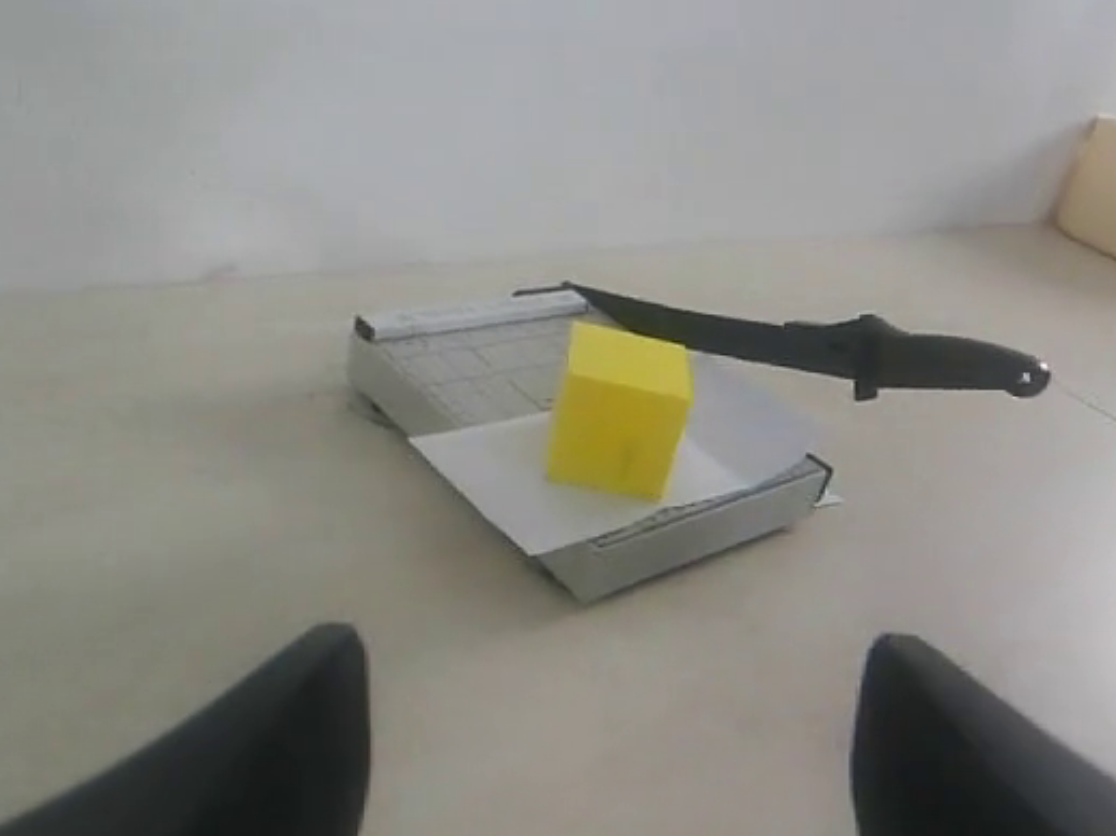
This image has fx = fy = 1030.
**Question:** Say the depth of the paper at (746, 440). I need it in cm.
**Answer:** 58.7cm

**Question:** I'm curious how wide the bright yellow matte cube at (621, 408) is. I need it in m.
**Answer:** 0.063m

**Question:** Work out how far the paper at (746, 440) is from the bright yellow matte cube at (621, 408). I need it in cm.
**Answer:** 12.0cm

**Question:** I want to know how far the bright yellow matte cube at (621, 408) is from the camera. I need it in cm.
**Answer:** 49.1cm

